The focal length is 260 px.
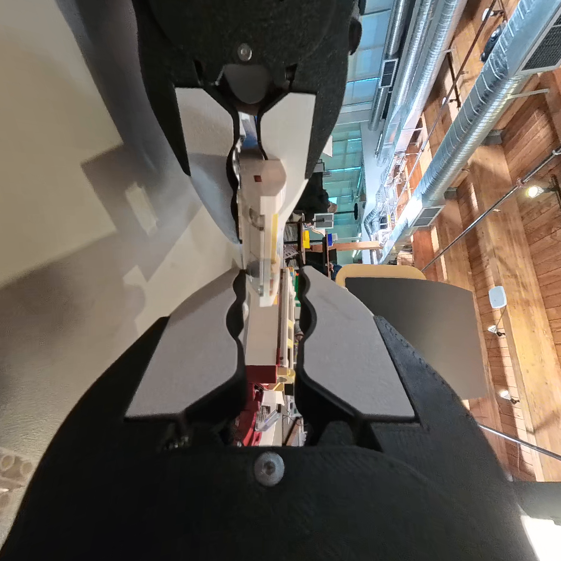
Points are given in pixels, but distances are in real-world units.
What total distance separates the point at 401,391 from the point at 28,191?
5.52 inches

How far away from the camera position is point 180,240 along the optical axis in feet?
0.648

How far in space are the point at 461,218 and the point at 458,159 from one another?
1644 millimetres

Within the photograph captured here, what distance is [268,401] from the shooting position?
1.231 ft

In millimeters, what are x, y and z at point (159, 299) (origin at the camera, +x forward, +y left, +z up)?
(169, 79, -12)

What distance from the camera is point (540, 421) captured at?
272.3 centimetres

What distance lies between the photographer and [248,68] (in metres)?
0.134

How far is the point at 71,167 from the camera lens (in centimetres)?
11.2

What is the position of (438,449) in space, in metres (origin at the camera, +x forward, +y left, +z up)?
(0.056, -0.034, -0.037)

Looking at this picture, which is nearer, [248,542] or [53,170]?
[248,542]

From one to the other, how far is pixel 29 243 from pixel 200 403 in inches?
3.48

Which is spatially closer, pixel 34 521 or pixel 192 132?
pixel 34 521

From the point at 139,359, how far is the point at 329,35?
0.483 ft

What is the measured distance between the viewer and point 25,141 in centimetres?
9.4

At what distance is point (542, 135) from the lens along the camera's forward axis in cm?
300.7

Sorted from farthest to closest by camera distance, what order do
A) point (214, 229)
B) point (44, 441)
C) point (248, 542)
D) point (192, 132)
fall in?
point (214, 229)
point (192, 132)
point (44, 441)
point (248, 542)

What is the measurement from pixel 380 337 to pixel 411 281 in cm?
65.4

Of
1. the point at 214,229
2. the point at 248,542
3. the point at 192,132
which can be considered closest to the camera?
the point at 248,542

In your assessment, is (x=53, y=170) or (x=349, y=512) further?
(x=53, y=170)

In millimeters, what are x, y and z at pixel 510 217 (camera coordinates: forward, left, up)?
(3339, -2837, 771)

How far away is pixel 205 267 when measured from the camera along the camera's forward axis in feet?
0.780

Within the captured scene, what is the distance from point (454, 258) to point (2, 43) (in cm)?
533.2

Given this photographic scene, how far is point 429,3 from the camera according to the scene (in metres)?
4.112
